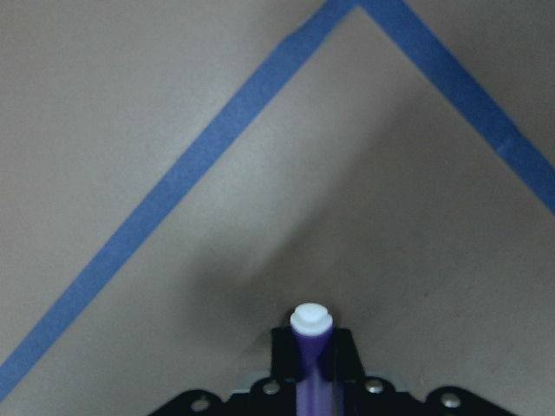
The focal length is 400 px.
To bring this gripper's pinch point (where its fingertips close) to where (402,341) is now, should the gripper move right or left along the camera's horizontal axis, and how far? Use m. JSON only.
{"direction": "right", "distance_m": 0.035}

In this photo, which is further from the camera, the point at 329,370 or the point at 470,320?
the point at 470,320

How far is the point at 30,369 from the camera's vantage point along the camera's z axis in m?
0.17

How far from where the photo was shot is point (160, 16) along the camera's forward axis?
0.408 ft

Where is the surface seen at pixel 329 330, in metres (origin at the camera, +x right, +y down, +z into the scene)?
(0.018, 0.044, 0.145)

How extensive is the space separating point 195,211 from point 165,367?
68 mm

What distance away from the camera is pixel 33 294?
15.5 cm

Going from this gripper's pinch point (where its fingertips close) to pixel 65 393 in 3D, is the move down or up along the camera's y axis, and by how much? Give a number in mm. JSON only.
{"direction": "down", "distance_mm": 20}

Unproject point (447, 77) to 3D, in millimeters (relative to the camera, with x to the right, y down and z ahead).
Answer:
(53, -42, 127)

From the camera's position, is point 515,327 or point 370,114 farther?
point 515,327

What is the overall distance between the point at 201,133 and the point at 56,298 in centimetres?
8.7

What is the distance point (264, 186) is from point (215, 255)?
0.03 m

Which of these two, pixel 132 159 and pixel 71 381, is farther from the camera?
pixel 71 381

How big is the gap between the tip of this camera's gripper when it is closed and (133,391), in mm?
76

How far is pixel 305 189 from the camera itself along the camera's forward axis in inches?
5.47

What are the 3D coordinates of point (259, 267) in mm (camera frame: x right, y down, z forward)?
(-7, 21, 148)

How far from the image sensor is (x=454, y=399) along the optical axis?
105mm

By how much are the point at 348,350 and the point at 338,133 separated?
0.07 m

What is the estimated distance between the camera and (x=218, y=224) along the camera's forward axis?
0.472ft

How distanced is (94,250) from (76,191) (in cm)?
2.3

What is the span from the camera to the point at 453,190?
137mm

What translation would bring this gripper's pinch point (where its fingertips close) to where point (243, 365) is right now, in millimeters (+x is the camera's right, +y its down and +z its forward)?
(-27, 5, 1)

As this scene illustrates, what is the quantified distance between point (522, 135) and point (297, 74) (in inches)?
3.00

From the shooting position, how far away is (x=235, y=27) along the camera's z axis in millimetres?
125

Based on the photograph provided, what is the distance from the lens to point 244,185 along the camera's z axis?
139 mm
